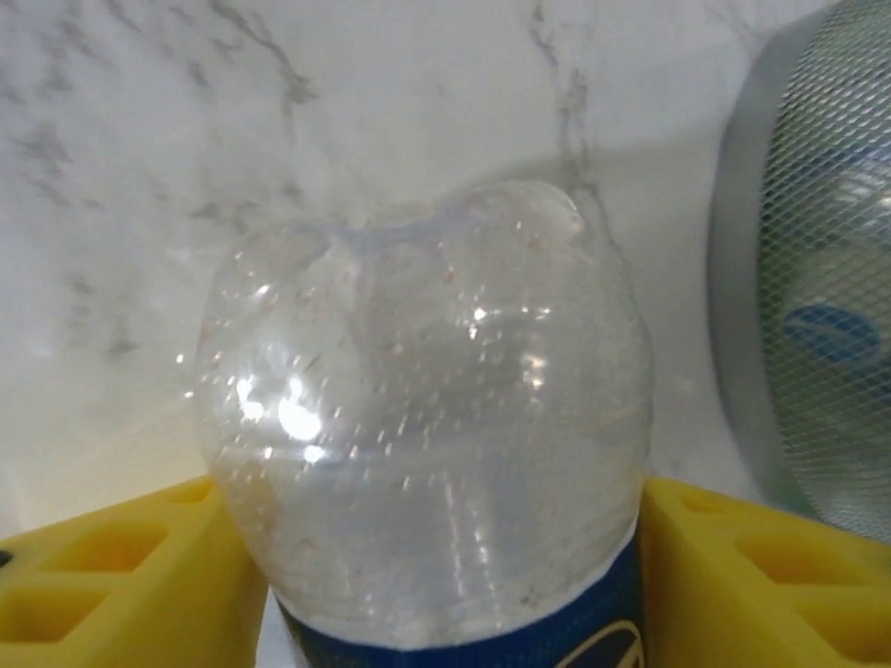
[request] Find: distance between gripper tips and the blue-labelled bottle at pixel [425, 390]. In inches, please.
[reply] 1.2 in
